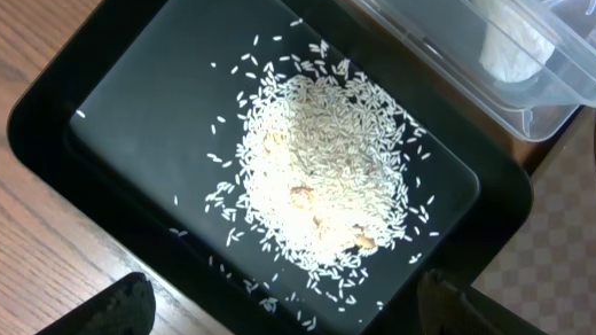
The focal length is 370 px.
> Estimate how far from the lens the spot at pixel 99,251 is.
0.249 m
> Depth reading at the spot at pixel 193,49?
0.242 m
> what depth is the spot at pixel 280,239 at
0.255 m
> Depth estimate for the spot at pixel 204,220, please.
0.251 m
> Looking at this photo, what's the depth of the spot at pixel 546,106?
0.257 m
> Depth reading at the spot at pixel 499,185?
0.248 m
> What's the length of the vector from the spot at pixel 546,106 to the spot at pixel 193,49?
0.241 m
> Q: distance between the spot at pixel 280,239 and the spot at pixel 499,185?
0.149 m
